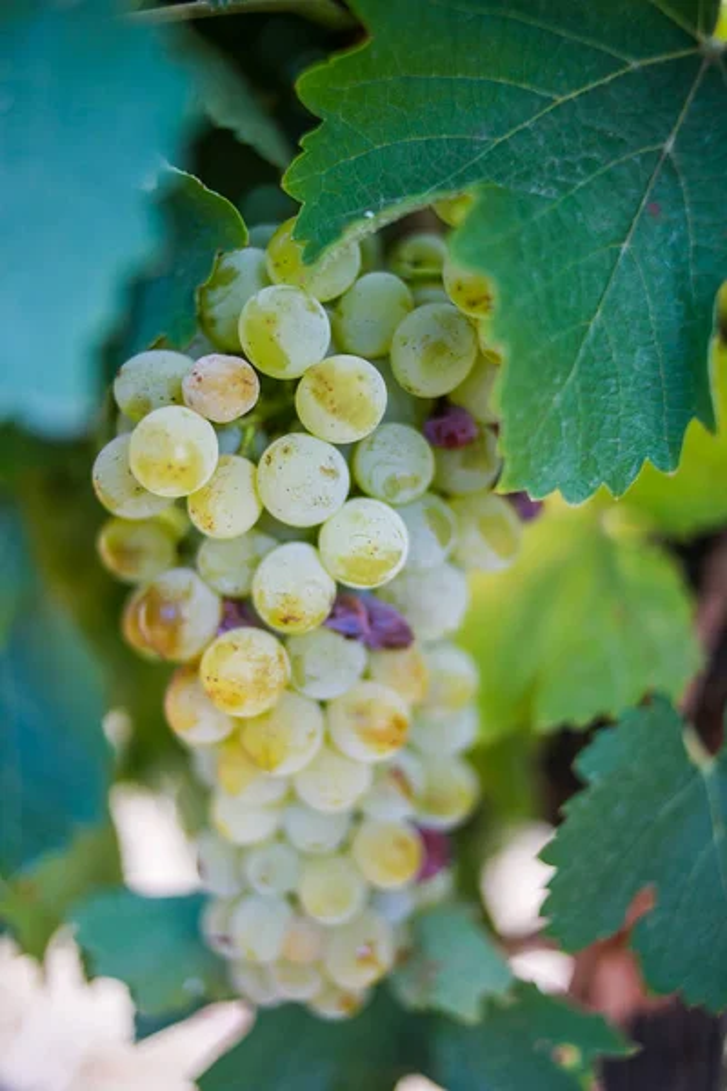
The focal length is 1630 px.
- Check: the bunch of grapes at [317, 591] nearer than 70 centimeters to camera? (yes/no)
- Yes
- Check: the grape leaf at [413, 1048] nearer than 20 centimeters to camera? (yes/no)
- No
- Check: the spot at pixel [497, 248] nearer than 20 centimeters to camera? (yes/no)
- No
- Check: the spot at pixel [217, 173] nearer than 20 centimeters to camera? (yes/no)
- No
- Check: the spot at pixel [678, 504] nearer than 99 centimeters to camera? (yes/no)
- Yes
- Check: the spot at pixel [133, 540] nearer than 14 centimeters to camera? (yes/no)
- No
